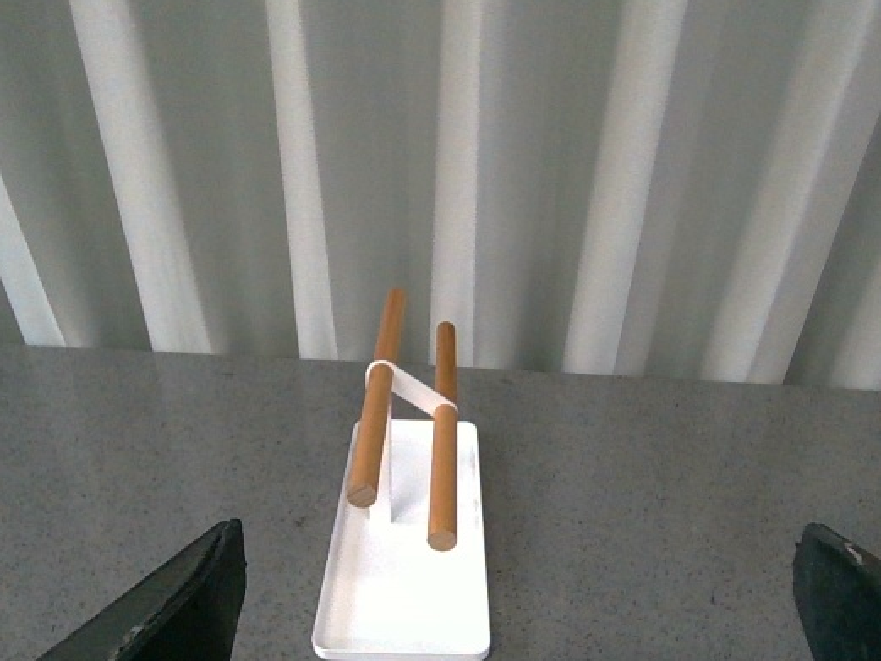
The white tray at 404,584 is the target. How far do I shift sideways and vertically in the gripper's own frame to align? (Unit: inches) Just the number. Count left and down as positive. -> (1.6, 10.0)
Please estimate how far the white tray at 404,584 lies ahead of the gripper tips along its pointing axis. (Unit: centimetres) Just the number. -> 25.0
